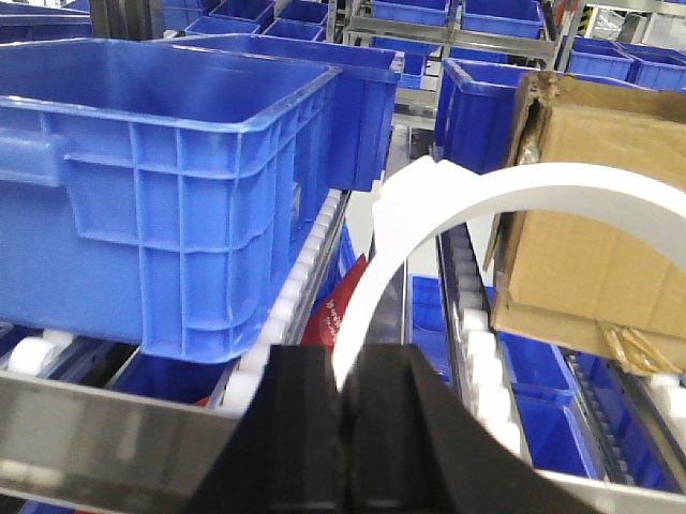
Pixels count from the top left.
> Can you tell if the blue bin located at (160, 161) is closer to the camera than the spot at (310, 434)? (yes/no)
No.
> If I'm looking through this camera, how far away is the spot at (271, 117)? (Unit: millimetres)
Approximately 339 millimetres.
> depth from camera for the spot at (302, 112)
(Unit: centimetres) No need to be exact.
Approximately 45 centimetres.
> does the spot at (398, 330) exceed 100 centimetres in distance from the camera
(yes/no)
No.
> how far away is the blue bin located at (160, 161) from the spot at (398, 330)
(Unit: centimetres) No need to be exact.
Approximately 28 centimetres.
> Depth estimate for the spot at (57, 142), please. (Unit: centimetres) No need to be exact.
Approximately 31 centimetres.
